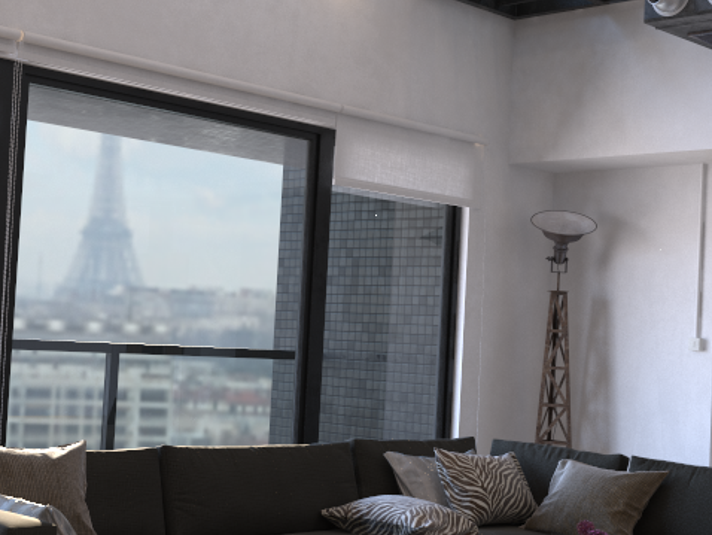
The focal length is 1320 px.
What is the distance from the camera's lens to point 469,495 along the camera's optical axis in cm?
525

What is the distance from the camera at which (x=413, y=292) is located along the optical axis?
21.0 feet

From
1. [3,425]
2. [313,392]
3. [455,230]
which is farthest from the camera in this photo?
[455,230]

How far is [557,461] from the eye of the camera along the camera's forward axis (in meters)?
5.55

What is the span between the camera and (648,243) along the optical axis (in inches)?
261

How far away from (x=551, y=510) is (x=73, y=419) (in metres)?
1.90

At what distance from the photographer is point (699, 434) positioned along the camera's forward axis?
6.35m

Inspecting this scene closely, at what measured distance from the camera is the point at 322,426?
235 inches

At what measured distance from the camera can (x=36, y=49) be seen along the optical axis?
4825mm

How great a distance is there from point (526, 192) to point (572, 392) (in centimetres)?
107

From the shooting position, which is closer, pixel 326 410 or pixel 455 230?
pixel 326 410

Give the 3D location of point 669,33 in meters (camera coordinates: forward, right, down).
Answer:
(5.59, 1.33, -0.99)

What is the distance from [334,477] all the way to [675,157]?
2365 millimetres

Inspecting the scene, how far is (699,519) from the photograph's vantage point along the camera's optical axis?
16.4 ft

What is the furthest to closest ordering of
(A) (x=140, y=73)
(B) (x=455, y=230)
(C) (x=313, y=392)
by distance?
(B) (x=455, y=230) → (C) (x=313, y=392) → (A) (x=140, y=73)

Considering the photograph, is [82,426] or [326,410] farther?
[326,410]

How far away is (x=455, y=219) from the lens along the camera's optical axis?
6590 mm

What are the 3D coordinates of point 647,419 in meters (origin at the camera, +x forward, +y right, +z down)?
(6.56, 1.45, 0.76)

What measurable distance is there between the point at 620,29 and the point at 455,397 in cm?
197

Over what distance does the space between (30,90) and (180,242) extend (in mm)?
892

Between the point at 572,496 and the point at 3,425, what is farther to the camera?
the point at 572,496

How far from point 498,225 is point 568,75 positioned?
2.73 feet

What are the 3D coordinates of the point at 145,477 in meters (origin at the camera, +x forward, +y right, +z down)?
(4.58, -0.73, 0.73)
